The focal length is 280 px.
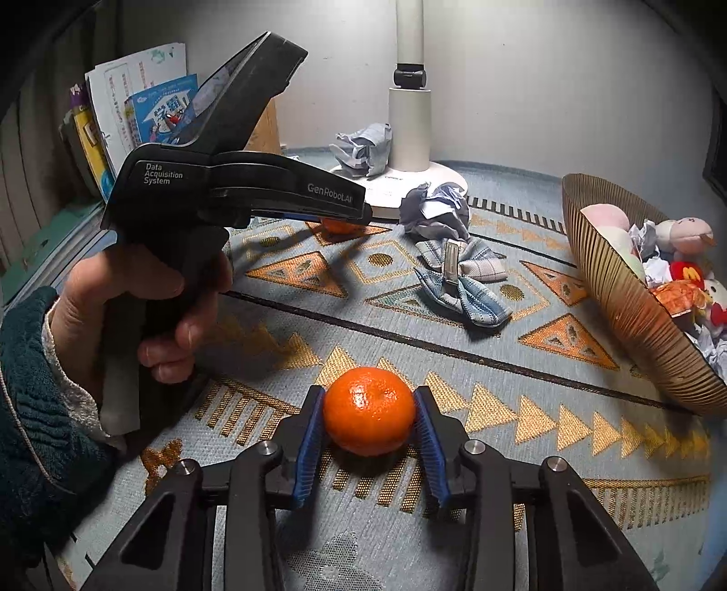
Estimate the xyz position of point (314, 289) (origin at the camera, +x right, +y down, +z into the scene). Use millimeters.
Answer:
(-36, -22, 189)

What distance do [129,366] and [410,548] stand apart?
15.1 centimetres

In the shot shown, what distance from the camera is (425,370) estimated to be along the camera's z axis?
0.147m

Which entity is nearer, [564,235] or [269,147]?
[564,235]

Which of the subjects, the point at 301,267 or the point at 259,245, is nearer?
the point at 301,267

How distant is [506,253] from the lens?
0.214 m

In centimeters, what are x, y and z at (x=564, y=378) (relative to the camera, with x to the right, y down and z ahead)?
(12.0, 3.4, 13.7)

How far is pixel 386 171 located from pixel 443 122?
4.66 inches

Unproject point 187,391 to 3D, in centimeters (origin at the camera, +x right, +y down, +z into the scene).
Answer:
(-10.6, 4.1, 13.9)

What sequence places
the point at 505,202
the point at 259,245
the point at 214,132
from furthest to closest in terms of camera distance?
1. the point at 505,202
2. the point at 259,245
3. the point at 214,132

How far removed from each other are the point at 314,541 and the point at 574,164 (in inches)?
18.04

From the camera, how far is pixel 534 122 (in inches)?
9.44

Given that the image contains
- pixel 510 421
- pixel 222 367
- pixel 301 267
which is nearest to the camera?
pixel 510 421

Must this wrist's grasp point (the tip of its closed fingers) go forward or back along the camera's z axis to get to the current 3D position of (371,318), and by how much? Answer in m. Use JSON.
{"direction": "forward", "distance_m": 0.042}

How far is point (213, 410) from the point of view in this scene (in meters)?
0.132

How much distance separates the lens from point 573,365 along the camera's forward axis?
0.466 feet

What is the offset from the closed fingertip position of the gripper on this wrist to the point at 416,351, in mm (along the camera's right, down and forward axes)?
(27, -20, 26)

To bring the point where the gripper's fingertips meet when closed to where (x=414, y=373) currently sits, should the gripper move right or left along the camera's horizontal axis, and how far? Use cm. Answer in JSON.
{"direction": "right", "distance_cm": 2.4}

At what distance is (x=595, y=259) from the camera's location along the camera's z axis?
12.0 cm

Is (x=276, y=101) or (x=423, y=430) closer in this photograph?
(x=423, y=430)

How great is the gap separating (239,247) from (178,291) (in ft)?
0.463

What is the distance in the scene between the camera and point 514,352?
0.496ft

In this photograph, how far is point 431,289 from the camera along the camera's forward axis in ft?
0.550

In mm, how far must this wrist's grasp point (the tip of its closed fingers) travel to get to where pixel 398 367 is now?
28

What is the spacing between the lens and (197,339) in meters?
0.114

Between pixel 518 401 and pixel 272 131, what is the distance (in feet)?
1.448

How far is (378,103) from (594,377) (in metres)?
0.396
